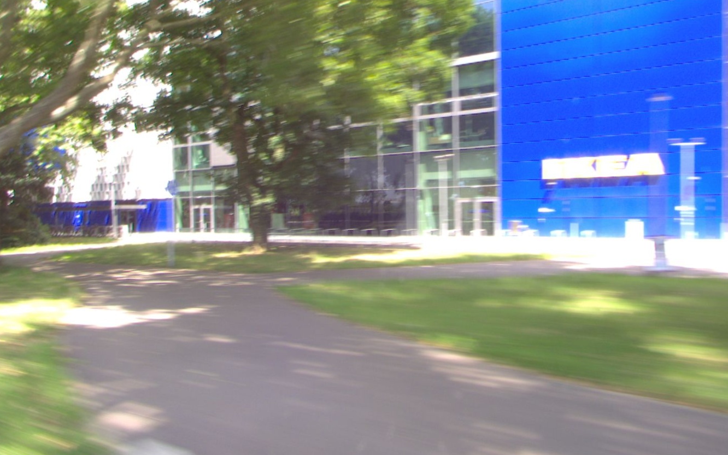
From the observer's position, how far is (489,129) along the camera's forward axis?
134 feet

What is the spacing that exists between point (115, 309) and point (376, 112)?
28.3 feet

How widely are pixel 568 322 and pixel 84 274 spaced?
49.2 ft

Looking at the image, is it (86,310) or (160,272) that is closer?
(86,310)

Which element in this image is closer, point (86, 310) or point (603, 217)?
point (86, 310)

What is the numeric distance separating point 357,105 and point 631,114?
18471 mm

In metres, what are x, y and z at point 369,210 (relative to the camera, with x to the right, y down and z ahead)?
(0.34, -1.14, 36.06)

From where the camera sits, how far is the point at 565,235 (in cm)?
2919

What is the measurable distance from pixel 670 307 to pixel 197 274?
13268 mm

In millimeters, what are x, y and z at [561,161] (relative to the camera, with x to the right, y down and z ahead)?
(10734, -3455, 29122)

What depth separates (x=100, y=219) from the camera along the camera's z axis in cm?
5277

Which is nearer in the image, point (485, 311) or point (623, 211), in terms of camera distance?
point (485, 311)

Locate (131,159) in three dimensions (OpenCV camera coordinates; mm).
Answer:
(-21391, -5991, 49521)

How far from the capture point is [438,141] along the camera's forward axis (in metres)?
42.3

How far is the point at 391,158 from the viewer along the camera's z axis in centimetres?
3489

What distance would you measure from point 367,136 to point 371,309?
27.9 feet

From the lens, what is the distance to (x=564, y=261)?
63.4ft

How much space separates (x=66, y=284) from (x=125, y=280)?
215 cm

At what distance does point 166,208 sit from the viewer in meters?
47.3

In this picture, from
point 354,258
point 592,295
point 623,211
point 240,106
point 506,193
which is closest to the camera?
point 592,295

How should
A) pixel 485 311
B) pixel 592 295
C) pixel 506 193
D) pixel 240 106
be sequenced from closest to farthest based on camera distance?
pixel 485 311 < pixel 592 295 < pixel 240 106 < pixel 506 193

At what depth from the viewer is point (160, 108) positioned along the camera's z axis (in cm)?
2524

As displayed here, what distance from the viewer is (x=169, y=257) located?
24238 mm
